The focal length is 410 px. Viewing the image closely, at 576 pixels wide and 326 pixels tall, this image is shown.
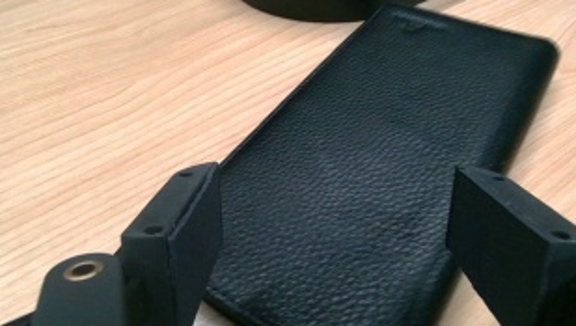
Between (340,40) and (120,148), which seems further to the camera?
(340,40)

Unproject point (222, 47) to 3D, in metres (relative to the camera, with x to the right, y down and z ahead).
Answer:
(-0.038, -0.067, 0.237)

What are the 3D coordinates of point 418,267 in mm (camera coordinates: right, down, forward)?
(40, 32, 122)

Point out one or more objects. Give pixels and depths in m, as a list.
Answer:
- wallet (368, 198): 0.140 m

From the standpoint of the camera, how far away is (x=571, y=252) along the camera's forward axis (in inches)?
2.52

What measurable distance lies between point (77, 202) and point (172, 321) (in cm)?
11.7

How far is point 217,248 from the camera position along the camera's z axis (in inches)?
3.74

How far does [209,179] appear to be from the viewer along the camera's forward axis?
92mm

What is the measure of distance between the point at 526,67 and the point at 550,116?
2.7 cm

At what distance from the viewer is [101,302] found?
0.057 meters

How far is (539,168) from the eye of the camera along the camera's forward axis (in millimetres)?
167

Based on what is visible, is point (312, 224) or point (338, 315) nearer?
point (338, 315)

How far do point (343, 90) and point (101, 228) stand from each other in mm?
114

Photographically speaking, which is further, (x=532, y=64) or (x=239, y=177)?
(x=532, y=64)

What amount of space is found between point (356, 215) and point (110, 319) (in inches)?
3.71

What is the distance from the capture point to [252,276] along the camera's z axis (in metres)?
0.124

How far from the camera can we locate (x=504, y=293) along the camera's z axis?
7.6 cm

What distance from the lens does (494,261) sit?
0.259 feet
